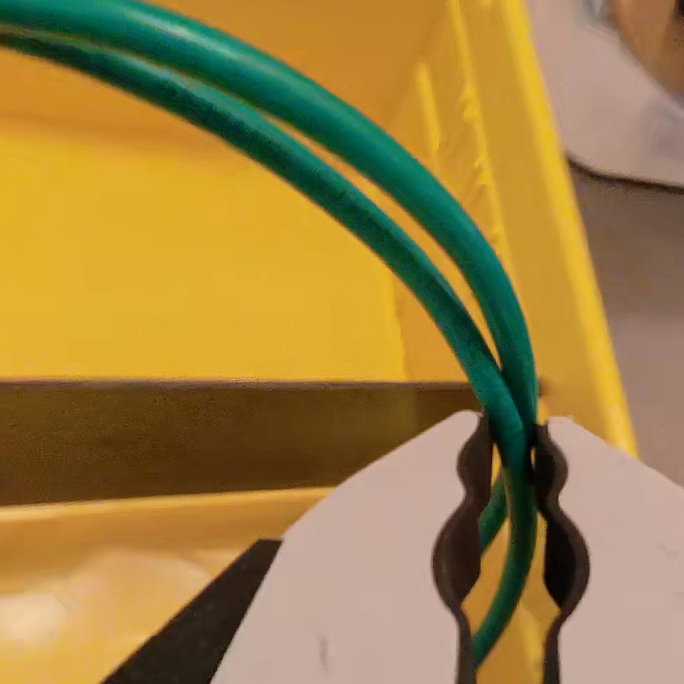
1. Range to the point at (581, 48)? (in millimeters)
365
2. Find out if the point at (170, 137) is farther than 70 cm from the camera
no
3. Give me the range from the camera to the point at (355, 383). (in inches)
6.6
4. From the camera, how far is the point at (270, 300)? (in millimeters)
267
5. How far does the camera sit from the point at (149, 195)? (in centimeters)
27.8
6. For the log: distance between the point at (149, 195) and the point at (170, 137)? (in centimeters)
2.5
